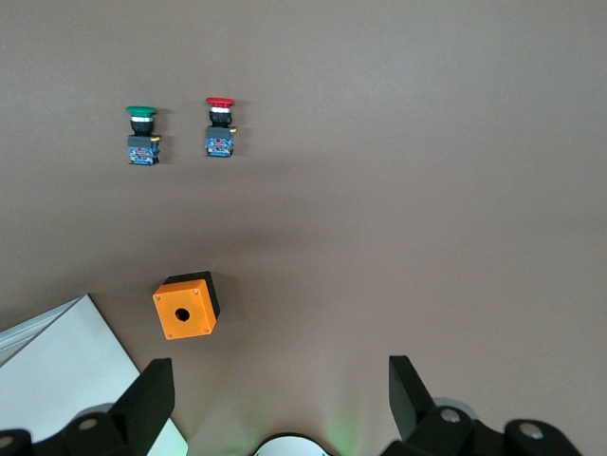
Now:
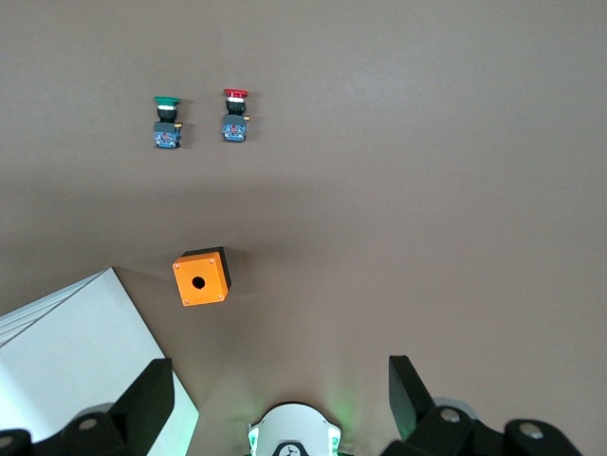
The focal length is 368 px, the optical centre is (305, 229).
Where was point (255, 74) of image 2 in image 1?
[242, 80]
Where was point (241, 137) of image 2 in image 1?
[227, 152]
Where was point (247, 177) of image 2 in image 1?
[235, 195]
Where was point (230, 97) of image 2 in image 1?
[214, 107]
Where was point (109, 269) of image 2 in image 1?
[84, 296]
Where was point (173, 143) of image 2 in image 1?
[149, 160]
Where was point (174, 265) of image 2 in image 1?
[155, 296]
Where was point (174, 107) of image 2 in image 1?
[149, 119]
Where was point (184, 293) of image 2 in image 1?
[167, 326]
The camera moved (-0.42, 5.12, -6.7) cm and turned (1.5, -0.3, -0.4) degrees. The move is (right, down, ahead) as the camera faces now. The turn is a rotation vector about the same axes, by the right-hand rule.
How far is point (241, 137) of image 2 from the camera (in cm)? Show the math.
Same point in image 1: (227, 152)
Lens distortion: small
Without the rotation = (227, 152) rotated by (-1.5, 0.3, 0.4) degrees = (230, 162)
Shift in y = 162 − 137 = 25 px
Pixels from centre = 162 − 229 = -67 px
Depth = (focal length × move down − pixels from centre × move ahead) ÷ shift = (368 × 5.12 − (-67) × (-6.7)) ÷ 25 = (1884.16 − 448.9) ÷ 25 = 1435.26 ÷ 25 = 57.4 cm
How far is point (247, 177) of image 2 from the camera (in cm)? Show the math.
Same point in image 1: (235, 195)
Lens distortion: small
Without the rotation = (235, 195) rotated by (-1.5, 0.3, 0.4) degrees = (237, 204)
Shift in y = 204 − 177 = 27 px
Pixels from centre = 204 − 229 = -25 px
Depth = (focal length × move down − pixels from centre × move ahead) ÷ shift = (368 × 5.12 − (-25) × (-6.7)) ÷ 27 = (1884.16 − 167.5) ÷ 27 = 1716.66 ÷ 27 = 63.6 cm
